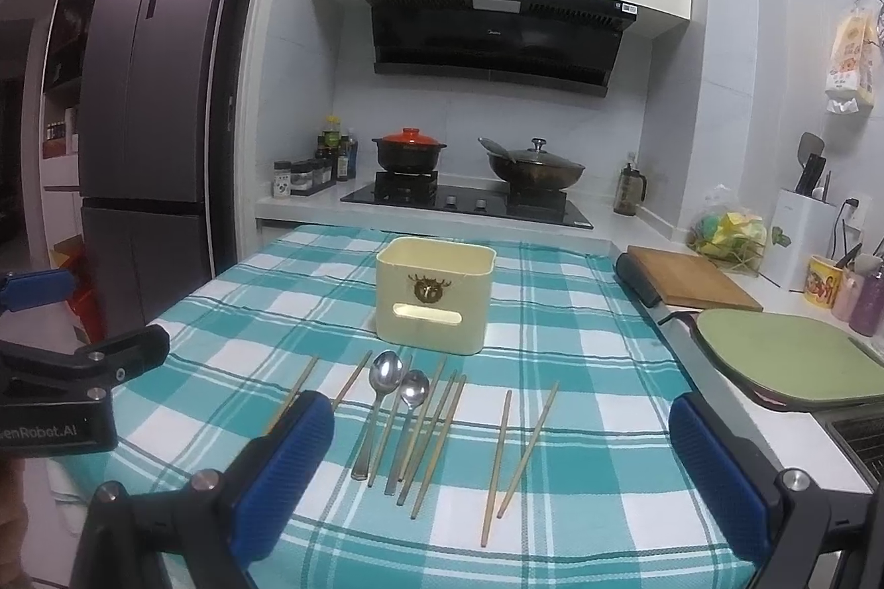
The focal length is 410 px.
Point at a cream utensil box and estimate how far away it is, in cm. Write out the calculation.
Pixel: (434, 287)
Opposite edges: (376, 287), (489, 302)
Size in the image = sqrt((489 - 376)^2 + (302 - 287)^2) = 114 px
Physical size ≈ 15.6 cm
Depth = focal length * physical size / size in the image = 410 * 15.6 / 114 = 56.1 cm
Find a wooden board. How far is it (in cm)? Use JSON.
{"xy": [684, 281], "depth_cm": 73.7}
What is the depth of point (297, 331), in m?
0.549
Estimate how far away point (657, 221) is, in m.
1.260
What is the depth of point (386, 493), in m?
0.319
